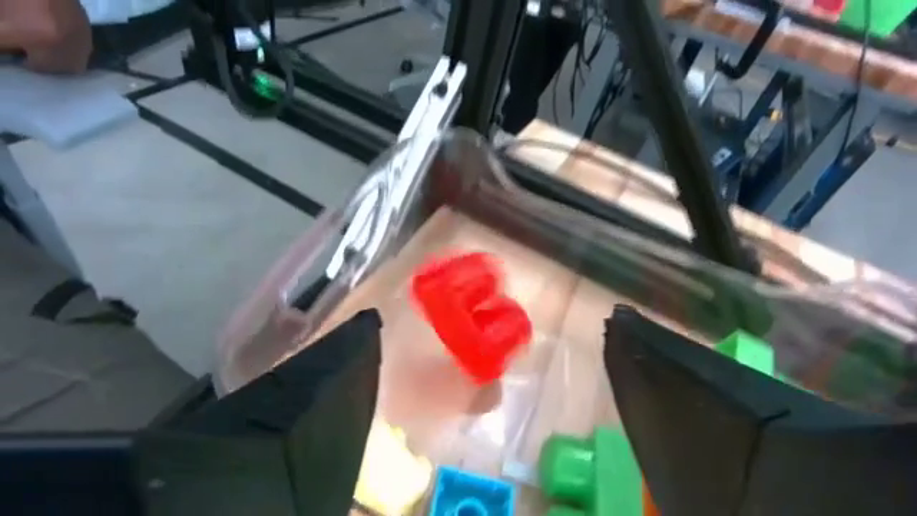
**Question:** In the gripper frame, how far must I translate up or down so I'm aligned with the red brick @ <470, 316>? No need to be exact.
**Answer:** down by 2 in

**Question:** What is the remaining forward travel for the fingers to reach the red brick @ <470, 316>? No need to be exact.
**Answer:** 4 in

